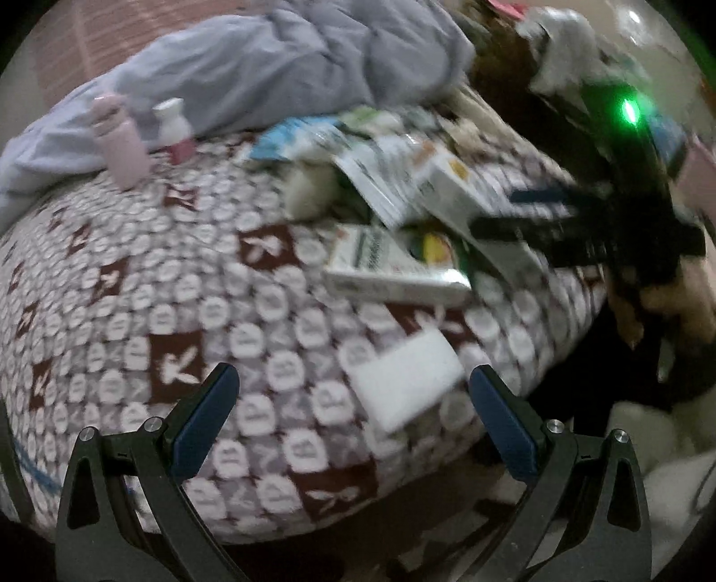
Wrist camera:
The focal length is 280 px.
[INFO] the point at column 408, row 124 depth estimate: 36.6 centimetres
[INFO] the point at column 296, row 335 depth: 19.0 centimetres
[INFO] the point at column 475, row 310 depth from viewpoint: 20.0 centimetres
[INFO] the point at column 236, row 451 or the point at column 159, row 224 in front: the point at column 236, row 451
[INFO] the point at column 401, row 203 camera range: 18.6 centimetres
